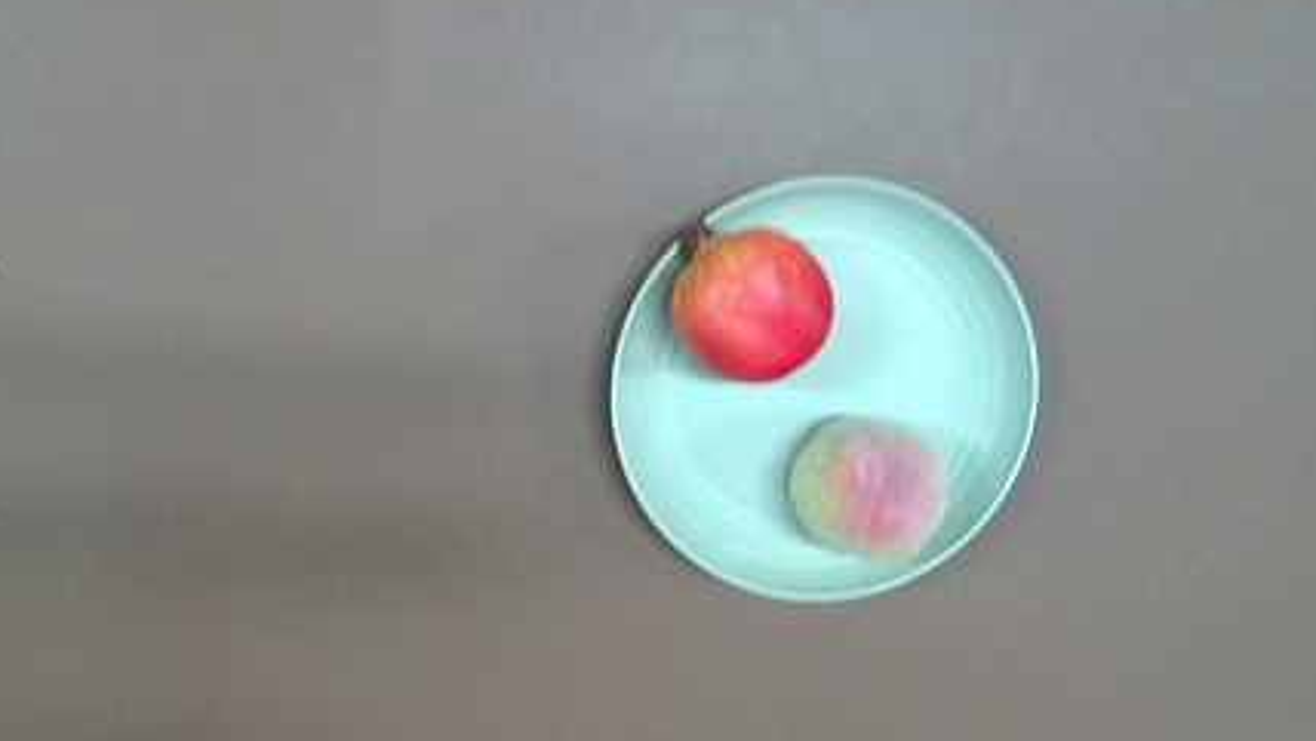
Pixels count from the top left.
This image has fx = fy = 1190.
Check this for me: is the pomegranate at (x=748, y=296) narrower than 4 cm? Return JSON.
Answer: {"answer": false}
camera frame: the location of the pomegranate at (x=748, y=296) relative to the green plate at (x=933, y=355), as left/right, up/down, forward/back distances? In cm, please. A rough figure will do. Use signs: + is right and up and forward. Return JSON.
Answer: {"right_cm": -11, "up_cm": 2, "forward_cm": -7}
